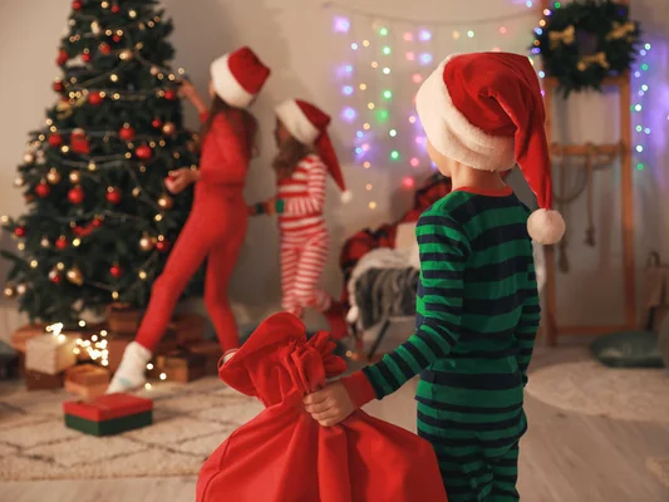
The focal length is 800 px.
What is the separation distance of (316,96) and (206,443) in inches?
88.9

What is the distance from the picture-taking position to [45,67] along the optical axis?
4.27 m

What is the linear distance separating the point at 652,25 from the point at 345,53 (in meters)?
1.72

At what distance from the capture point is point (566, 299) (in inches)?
178

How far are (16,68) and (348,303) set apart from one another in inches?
85.1

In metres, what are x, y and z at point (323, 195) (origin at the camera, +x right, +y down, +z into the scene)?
(-0.05, -0.27, 3.84)

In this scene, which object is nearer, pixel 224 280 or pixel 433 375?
pixel 433 375

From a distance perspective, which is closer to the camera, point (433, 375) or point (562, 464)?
point (433, 375)

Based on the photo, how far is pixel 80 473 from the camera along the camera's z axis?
8.22 ft

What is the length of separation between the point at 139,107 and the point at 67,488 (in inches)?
71.9

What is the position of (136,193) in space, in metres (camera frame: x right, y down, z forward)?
(-0.88, -0.25, 3.56)

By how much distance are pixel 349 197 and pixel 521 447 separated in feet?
5.61

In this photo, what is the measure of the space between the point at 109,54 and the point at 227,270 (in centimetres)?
110

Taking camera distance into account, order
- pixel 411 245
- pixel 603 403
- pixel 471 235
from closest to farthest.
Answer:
pixel 471 235 → pixel 603 403 → pixel 411 245

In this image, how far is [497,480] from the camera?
57.6 inches

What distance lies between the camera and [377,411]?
316 cm

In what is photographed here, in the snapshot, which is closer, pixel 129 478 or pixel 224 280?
pixel 129 478

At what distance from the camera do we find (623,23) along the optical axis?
4.18 meters

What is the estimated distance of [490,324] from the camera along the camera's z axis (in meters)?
1.38

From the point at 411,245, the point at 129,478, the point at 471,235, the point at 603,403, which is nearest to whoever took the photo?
the point at 471,235

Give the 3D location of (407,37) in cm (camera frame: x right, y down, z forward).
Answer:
(40, -118, 440)

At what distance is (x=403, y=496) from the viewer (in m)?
1.24

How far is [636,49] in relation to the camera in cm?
436
